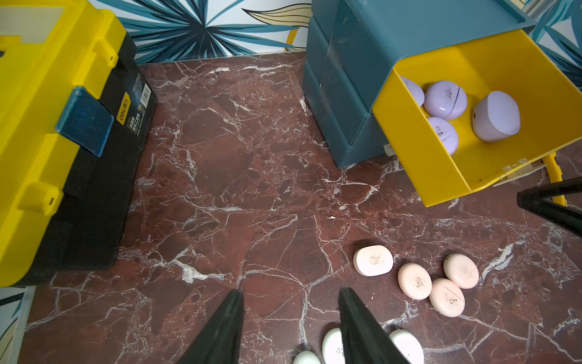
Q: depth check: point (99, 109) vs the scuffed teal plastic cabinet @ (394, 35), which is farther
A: point (99, 109)
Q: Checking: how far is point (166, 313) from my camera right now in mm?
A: 301 mm
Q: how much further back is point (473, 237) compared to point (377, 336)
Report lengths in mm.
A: 301 mm
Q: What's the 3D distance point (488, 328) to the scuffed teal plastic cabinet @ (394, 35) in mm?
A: 420 mm
